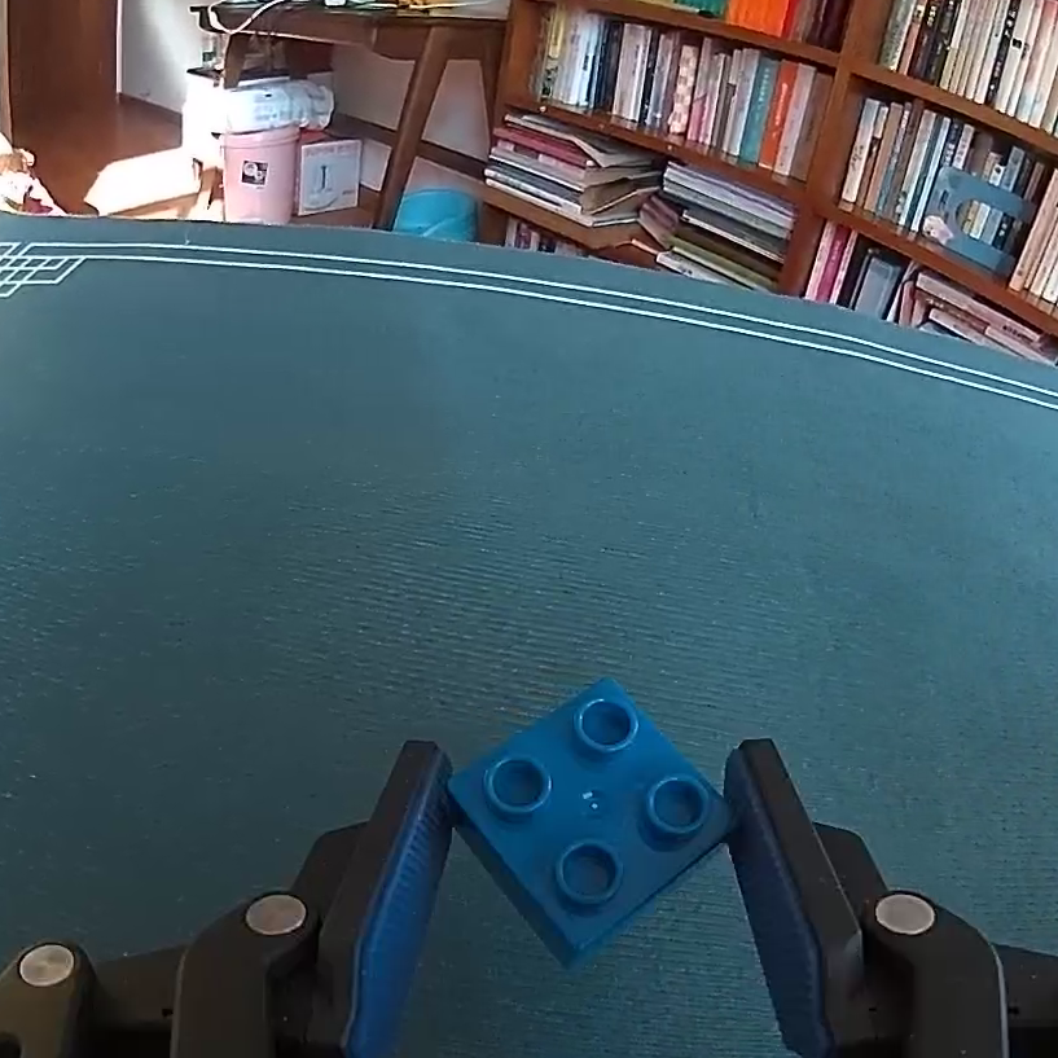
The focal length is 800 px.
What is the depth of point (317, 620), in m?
0.189
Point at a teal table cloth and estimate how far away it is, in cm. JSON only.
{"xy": [337, 472], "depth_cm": 23.0}
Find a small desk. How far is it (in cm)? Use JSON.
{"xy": [389, 31], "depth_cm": 134.7}
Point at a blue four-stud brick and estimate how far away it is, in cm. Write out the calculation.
Position in the image: (589, 834)
Endpoints: (499, 881), (671, 742)
Span in pixels = √((671 - 499)² + (881 - 742)²) = 221 px
Real span ≈ 3.2 cm
Depth = focal length × real span / span in pixels = 800 × 3.2 / 221 = 11.6 cm
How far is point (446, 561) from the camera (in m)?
0.210
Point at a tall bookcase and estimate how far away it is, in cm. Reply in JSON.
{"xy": [984, 83], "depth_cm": 94.9}
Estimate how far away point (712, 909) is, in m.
0.150
